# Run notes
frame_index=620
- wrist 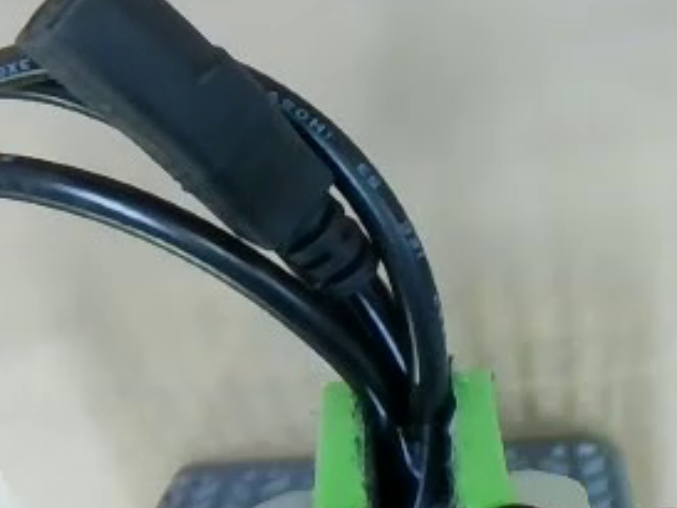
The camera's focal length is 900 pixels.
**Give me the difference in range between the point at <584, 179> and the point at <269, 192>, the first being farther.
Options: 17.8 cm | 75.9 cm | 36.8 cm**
17.8 cm

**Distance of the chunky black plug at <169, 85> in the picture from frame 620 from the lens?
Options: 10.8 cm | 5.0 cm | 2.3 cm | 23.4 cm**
10.8 cm

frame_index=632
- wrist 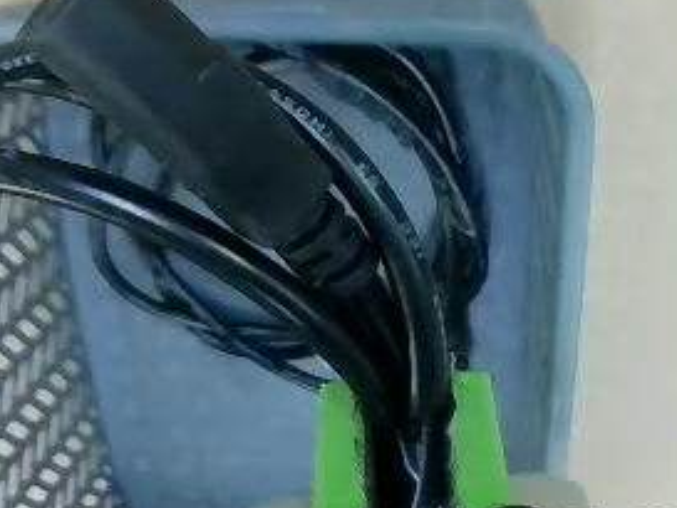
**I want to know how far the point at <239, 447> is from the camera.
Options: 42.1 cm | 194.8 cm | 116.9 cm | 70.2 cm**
42.1 cm

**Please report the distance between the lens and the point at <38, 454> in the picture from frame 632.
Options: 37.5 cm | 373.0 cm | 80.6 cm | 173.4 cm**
37.5 cm

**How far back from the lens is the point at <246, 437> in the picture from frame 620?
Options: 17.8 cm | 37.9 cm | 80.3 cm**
37.9 cm

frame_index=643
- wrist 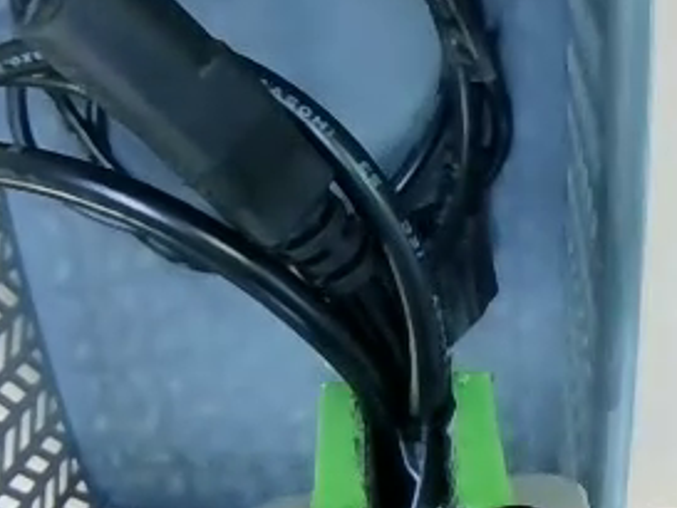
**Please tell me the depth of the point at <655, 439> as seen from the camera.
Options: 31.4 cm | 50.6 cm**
31.4 cm

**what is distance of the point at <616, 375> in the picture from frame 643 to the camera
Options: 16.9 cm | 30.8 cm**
16.9 cm

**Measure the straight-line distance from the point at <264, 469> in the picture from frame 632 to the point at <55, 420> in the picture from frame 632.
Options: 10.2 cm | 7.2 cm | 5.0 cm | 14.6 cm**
10.2 cm

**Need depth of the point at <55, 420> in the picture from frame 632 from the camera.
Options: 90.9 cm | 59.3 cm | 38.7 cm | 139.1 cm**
38.7 cm

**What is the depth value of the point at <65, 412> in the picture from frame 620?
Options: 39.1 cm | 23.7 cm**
39.1 cm

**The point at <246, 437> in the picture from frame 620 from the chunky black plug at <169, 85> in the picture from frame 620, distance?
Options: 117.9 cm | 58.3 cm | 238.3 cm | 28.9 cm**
28.9 cm

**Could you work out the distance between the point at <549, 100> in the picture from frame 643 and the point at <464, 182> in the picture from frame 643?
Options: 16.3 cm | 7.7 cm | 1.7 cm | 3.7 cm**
3.7 cm

